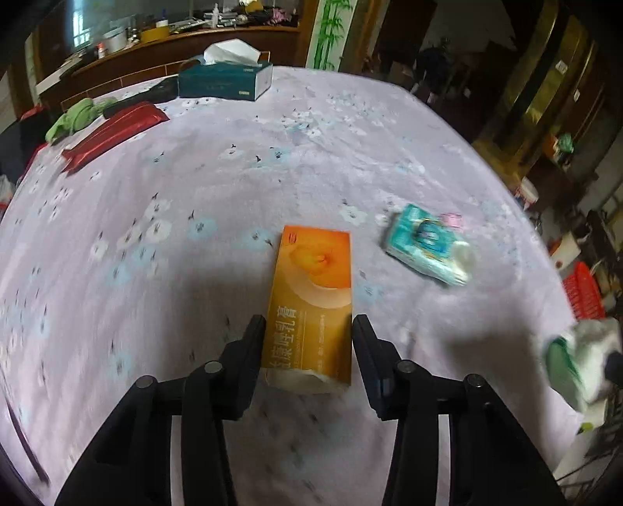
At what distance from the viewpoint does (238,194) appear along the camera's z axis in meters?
0.20

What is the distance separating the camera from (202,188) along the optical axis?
0.642 feet

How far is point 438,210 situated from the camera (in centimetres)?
23.8

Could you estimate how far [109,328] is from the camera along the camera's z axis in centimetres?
11.9

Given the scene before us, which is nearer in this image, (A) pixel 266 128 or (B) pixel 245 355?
(B) pixel 245 355

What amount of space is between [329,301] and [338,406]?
7.1 cm

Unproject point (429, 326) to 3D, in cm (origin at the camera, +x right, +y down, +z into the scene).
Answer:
(9.2, 5.2, 16.4)

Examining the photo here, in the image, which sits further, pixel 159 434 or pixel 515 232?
pixel 515 232

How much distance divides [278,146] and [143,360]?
0.24 metres

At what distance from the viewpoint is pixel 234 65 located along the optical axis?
0.27m

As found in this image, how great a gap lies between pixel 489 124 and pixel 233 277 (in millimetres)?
2290

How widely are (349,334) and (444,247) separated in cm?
12.1

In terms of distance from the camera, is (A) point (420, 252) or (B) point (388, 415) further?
(A) point (420, 252)

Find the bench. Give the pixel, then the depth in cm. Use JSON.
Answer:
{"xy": [272, 156], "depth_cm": 23.5}

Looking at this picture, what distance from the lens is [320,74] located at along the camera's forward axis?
17.61 inches

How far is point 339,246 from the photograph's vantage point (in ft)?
0.45

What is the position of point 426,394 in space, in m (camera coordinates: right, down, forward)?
(0.037, 0.043, 0.061)

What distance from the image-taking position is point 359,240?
0.640 feet
